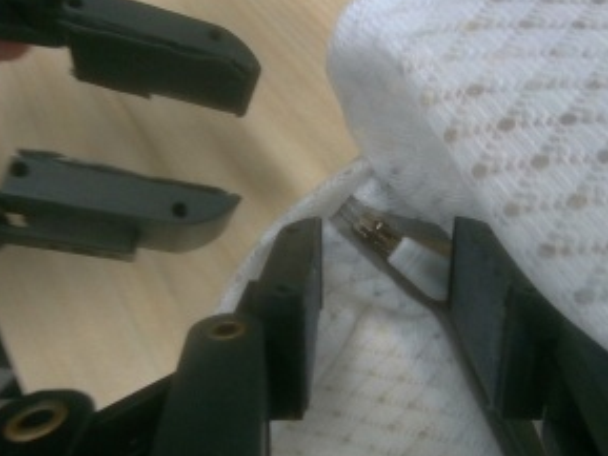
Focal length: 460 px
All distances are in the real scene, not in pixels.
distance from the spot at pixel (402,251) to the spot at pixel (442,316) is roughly 1.6 cm
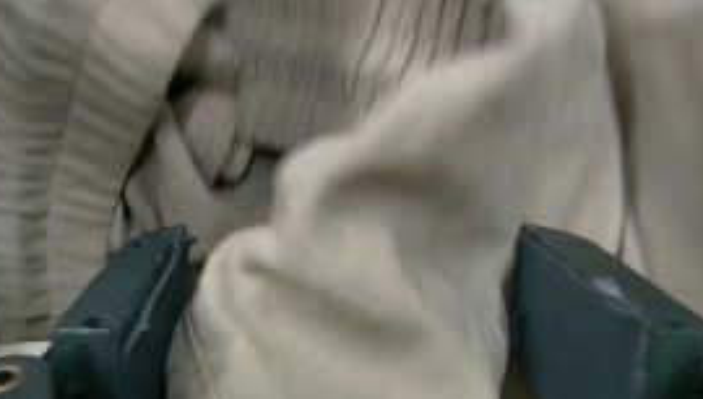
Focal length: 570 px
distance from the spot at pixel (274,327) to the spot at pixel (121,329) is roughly 2.1 cm
